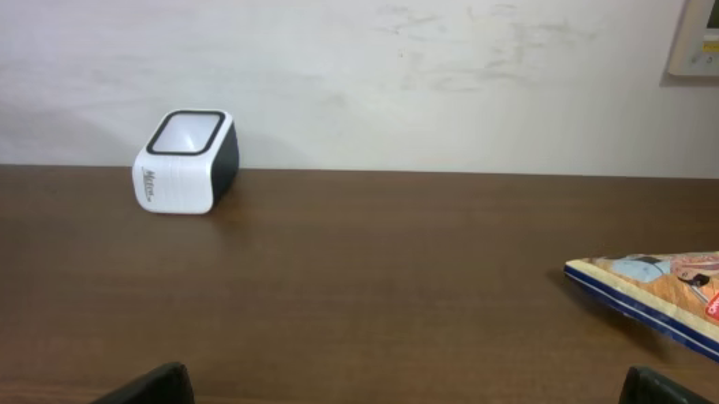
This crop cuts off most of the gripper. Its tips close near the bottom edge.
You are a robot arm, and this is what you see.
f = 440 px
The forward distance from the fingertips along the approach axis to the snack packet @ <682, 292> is 0.19 metres.
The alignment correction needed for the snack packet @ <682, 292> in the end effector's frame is 0.19 metres right and 0.10 metres down.
